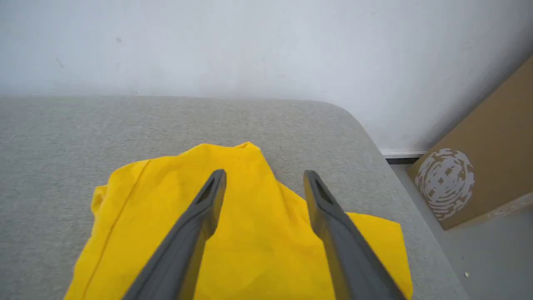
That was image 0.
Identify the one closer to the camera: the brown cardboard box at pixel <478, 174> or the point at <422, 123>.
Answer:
brown cardboard box at pixel <478, 174>
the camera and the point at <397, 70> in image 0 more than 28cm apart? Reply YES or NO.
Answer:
YES
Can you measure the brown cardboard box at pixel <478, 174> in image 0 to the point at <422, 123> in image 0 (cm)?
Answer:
19.7
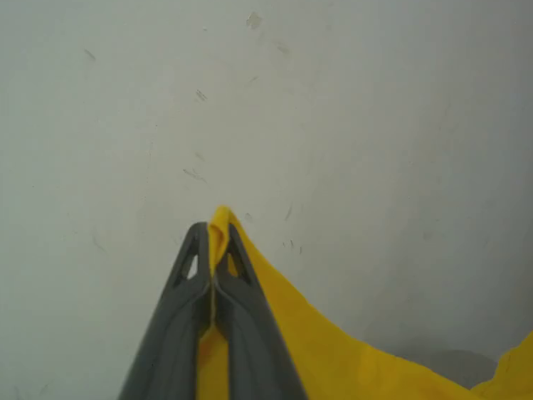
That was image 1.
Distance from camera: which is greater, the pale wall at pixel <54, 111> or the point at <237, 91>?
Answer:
point at <237, 91>
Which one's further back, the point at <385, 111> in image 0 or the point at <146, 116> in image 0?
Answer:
point at <385, 111> in image 0
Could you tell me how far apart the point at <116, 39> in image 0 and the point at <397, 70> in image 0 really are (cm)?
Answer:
58.2
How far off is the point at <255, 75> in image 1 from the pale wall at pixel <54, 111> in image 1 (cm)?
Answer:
22.0
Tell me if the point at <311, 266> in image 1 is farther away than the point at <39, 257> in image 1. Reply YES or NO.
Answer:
YES
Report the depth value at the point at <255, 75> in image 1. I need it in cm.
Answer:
39.8
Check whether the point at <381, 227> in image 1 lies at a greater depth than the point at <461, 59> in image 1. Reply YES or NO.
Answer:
YES
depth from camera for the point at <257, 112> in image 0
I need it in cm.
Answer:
34.0
